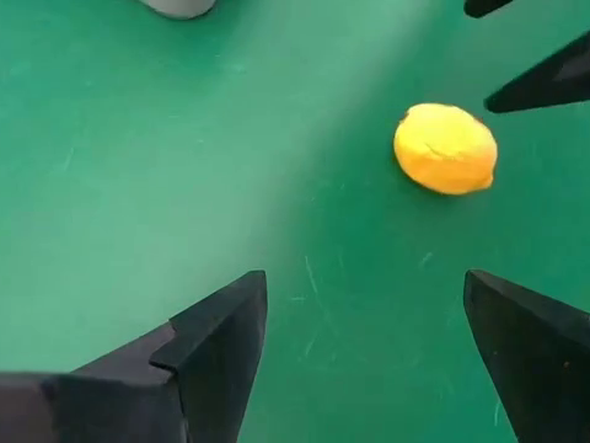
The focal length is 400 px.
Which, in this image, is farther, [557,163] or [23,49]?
[557,163]

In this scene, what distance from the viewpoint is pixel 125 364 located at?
2.44 inches

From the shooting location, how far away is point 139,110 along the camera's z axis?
23.7 cm

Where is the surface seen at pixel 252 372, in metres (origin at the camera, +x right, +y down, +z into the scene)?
(-0.010, 0.036, 0.096)

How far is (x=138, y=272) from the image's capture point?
0.21m

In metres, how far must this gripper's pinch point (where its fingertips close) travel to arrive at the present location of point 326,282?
0.13

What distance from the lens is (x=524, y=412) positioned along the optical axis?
7.6cm

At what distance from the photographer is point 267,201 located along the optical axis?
24.0 cm

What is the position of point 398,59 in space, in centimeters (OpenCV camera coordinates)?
(7.8, -12.0, 29.1)

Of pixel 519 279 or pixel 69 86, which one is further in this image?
pixel 519 279

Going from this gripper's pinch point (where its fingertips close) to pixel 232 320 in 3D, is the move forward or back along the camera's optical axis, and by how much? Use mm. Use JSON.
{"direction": "back", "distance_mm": 27}

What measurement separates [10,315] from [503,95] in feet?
0.81

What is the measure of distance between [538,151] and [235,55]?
24.1 cm

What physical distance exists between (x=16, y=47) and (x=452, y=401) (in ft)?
1.05

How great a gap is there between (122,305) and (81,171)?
75 mm

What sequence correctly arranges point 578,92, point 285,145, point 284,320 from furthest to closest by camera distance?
point 285,145
point 284,320
point 578,92

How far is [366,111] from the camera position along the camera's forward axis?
0.894 ft

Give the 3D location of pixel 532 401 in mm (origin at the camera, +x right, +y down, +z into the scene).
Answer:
(46, 35, 73)

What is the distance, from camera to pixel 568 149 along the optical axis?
0.31m

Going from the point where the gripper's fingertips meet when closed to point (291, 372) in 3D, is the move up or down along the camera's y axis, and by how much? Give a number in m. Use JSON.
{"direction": "down", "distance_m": 0.062}

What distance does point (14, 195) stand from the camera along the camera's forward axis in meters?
0.21

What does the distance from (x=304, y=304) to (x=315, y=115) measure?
12.2 centimetres

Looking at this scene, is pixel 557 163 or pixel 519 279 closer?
pixel 519 279

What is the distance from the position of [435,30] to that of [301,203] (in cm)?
18.9

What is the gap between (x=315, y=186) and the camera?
24.9 centimetres

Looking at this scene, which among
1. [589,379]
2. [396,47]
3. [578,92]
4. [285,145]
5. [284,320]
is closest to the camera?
[589,379]

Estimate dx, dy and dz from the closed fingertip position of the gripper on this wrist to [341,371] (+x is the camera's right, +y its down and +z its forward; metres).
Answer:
(0.007, 0.064, 0.115)
